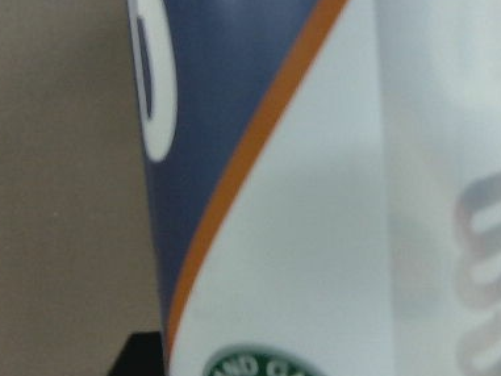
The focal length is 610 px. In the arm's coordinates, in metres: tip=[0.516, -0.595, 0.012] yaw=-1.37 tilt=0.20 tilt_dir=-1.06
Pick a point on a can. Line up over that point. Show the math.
Can: at (310, 201)
Where the gripper would land: (333, 327)
Offset right in the picture ≈ -0.021 m
Offset up in the picture ≈ 0.050 m
Picture right, in the arm's axes = (cos(yaw), sin(yaw)) = (cos(-1.37), sin(-1.37)) = (0.199, -0.980)
Picture up, in the arm's axes = (-sin(yaw), cos(yaw)) = (0.980, 0.199)
Move = offset right × picture right + offset up × picture up = -0.021 × (0.199, -0.980) + 0.050 × (0.980, 0.199) = (0.045, 0.031) m
Goal = tip + move = (0.516, -0.595) + (0.045, 0.031) = (0.561, -0.564) m
Length of the move = √(0.045² + 0.031²) = 0.055 m
Lined up before the move (within 0.02 m)? 0.055 ≥ 0.02, so no
